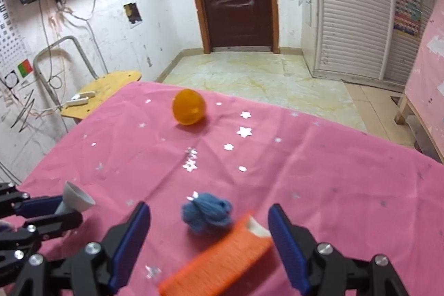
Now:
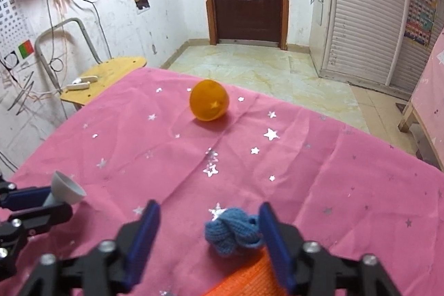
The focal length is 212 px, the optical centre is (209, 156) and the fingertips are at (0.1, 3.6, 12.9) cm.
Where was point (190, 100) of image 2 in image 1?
[173, 108]
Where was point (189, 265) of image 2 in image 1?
[170, 244]
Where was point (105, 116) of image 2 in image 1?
[101, 127]
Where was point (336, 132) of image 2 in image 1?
[306, 125]
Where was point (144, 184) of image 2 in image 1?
[134, 181]
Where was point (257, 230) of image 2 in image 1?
[224, 211]
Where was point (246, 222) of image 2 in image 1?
[213, 203]
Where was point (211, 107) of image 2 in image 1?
[192, 112]
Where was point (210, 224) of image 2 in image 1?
[184, 206]
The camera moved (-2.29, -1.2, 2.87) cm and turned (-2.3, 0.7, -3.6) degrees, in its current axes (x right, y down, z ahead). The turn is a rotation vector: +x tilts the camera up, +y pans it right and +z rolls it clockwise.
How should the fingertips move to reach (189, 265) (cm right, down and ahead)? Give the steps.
Match in image 1: (170, 244)
Lens distortion: too large to triangulate
Depth ≈ 12.7 cm
Right of the camera ≈ -1.3 cm
Down from the camera ≈ 7.3 cm
Offset = (right, down, depth) - fingertips = (-1.3, 7.3, 12.7) - (0.1, 3.6, 12.9) = (-1.4, 3.7, -0.2) cm
Between the fingers? no
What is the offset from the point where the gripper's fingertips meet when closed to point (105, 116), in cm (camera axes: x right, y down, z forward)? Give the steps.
Match in image 1: (101, 127)
Lens distortion: too large to triangulate
Depth ≈ 24.5 cm
Right of the camera ≈ -13.4 cm
Down from the camera ≈ -5.1 cm
Offset = (right, down, depth) - fingertips = (-13.4, -5.1, 24.5) - (0.1, 3.6, 12.9) = (-13.5, -8.7, 11.6) cm
Between the fingers? no
